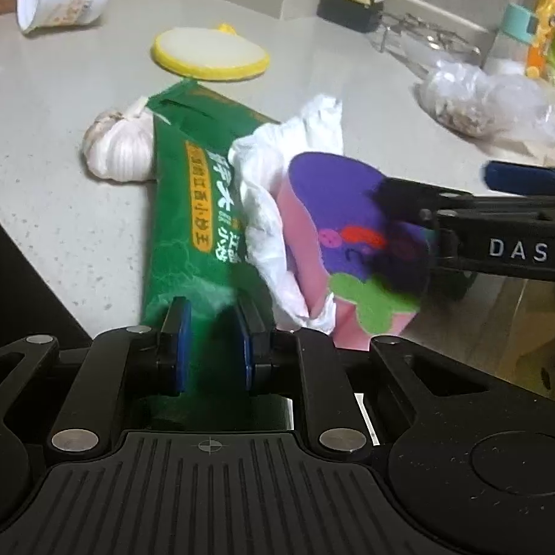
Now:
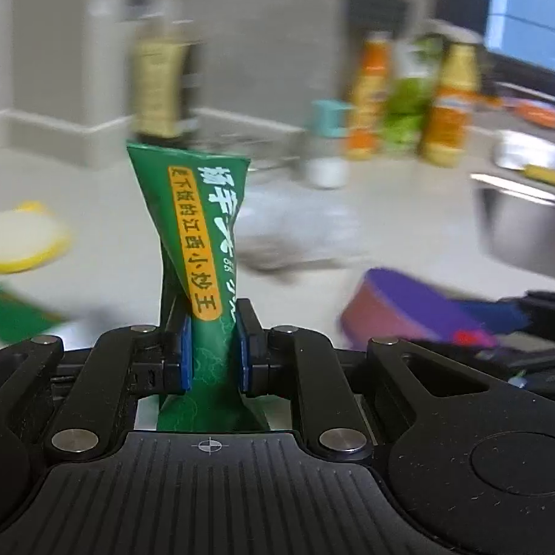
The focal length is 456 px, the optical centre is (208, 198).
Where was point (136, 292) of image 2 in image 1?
[345, 122]
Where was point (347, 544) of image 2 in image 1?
on the gripper
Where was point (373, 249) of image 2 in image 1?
[553, 151]
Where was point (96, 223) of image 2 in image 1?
[292, 59]
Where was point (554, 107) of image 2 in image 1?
out of view
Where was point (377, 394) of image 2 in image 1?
on the gripper
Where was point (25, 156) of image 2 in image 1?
out of view
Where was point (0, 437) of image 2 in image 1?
on the gripper
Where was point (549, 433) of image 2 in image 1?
on the gripper
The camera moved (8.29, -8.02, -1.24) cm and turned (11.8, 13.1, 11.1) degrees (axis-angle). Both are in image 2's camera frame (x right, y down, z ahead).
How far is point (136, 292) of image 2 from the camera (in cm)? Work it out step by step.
Same point in image 1: (345, 122)
Lens distortion: too large to triangulate
Depth ≈ 38.6 cm
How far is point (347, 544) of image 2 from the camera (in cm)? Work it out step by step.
Same point in image 1: it moves with the camera, so can't triangulate
Depth ≈ 3.9 cm
